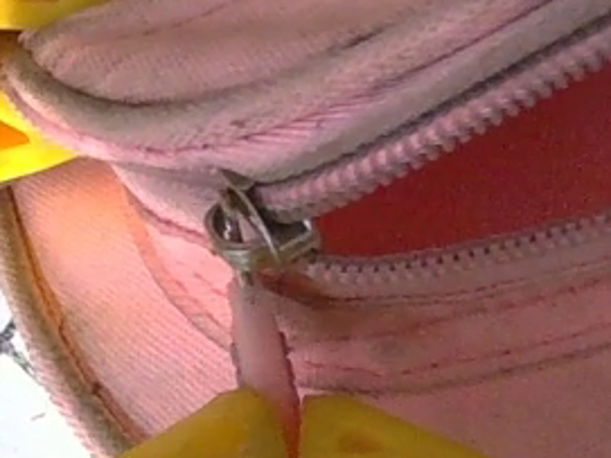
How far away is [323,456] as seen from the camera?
0.079 metres

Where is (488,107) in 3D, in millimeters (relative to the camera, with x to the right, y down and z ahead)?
(18, -12, 89)

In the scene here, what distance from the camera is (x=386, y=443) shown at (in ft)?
0.268

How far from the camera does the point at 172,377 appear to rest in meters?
0.121

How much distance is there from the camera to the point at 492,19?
8.6 centimetres

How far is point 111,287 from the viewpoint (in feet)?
0.421

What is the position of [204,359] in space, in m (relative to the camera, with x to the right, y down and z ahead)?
(-0.013, 0.017, 0.119)

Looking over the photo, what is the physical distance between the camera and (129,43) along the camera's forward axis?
0.333 feet

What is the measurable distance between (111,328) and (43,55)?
0.041 metres

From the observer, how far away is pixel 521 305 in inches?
4.71

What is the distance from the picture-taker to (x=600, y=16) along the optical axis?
0.088m

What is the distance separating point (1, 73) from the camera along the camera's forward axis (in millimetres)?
109

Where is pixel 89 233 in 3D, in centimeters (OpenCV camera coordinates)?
(-3.2, 0.1, 13.1)

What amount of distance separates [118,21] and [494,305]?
0.199 ft

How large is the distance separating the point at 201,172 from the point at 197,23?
18mm
